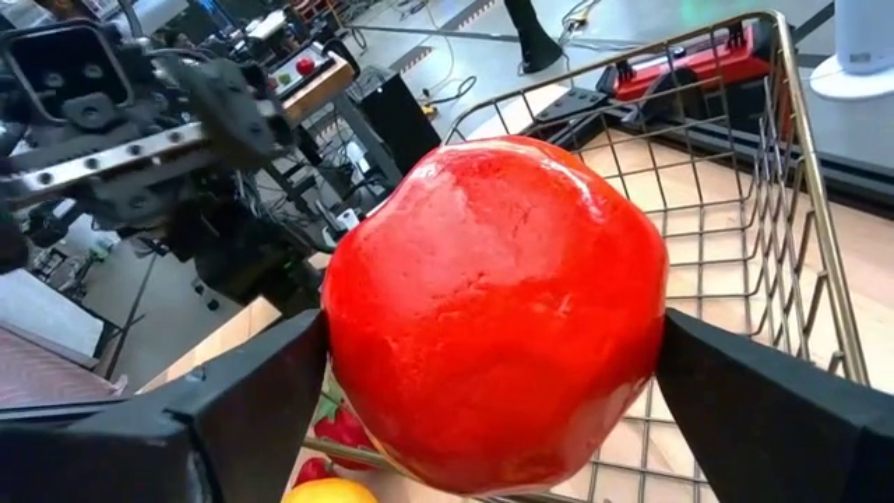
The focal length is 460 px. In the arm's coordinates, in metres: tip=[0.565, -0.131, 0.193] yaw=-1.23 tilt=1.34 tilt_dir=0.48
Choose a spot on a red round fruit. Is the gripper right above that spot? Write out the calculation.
Red round fruit: pixel (497, 308)
Where the gripper would land: (490, 329)
Offset right in the image ≈ 0.010 m
Offset up in the image ≈ -0.015 m (measured in the arm's xy plane; from this camera angle, the point appears above the landing spot)
Image right, in the arm's axes = (cos(yaw), sin(yaw)) = (cos(-1.23), sin(-1.23)) = (0.334, -0.942)
Image up, in the arm's axes = (-sin(yaw), cos(yaw)) = (0.942, 0.334)
Move = offset right · image right + offset up · image up = 0.010 · (0.334, -0.942) + (-0.015) · (0.942, 0.334) = (-0.011, -0.014) m
Goal = tip + move = (0.565, -0.131) + (-0.011, -0.014) = (0.554, -0.145) m
Distance to move = √((-0.011)² + (-0.014)²) = 0.018 m
Lined up (within 0.02 m)? 0.018 < 0.02, so yes
